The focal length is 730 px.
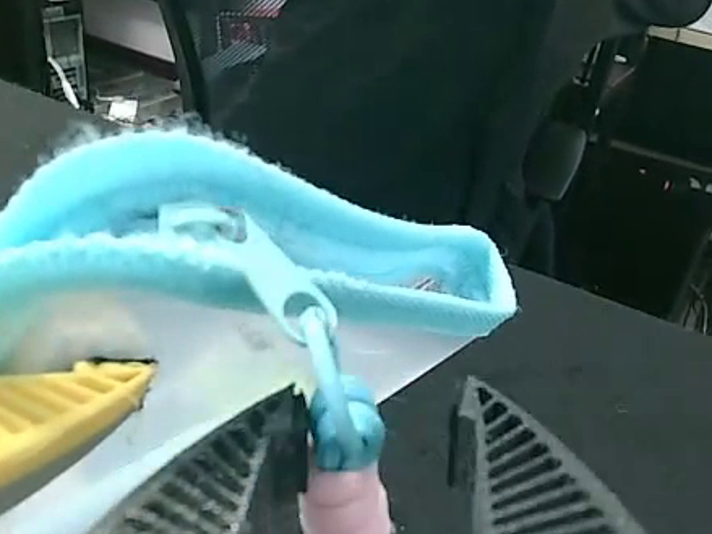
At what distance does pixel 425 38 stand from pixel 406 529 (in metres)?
0.47

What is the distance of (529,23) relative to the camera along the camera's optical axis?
628mm

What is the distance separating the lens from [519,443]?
0.11 m

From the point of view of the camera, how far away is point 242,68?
30.51 inches

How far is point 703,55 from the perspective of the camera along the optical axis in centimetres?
126.4

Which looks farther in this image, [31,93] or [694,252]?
[694,252]

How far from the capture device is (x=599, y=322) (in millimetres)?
424

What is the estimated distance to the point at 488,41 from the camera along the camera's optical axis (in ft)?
2.10

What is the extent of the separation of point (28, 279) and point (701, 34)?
127.2 centimetres

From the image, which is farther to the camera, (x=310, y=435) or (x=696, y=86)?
(x=696, y=86)

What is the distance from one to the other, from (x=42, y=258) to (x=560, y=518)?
0.295 feet

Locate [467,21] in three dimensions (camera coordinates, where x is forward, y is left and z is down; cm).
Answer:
(63.8, -9.7, -21.1)

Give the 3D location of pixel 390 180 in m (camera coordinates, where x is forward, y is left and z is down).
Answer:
(0.741, -0.034, -0.087)

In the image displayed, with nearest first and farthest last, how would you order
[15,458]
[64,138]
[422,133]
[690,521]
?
1. [15,458]
2. [690,521]
3. [64,138]
4. [422,133]

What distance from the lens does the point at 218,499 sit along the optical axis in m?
0.10

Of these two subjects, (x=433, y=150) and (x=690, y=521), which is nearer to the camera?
(x=690, y=521)

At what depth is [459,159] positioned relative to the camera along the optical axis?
27.88 inches

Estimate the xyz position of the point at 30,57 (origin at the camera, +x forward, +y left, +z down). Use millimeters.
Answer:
(1818, 794, -509)

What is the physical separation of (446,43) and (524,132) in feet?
0.37

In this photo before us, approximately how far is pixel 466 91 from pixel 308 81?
0.16m

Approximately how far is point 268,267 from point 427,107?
575 mm

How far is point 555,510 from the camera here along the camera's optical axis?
0.314ft

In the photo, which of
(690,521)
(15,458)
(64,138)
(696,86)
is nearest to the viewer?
(15,458)
